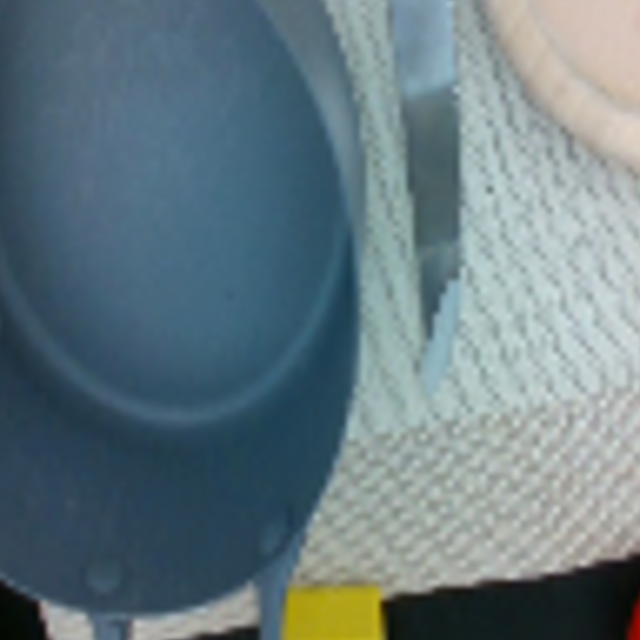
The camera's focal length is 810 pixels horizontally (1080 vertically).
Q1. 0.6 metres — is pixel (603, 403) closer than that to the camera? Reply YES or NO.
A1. YES

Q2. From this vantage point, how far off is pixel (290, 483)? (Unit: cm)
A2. The depth is 22.1 centimetres.

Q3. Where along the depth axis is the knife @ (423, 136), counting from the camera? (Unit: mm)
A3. It's roughly 228 millimetres from the lens.

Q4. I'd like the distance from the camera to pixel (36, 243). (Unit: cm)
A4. 24.3 centimetres or so.

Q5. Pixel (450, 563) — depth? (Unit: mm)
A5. 274 millimetres or so.

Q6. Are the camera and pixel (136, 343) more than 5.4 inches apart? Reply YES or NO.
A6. YES

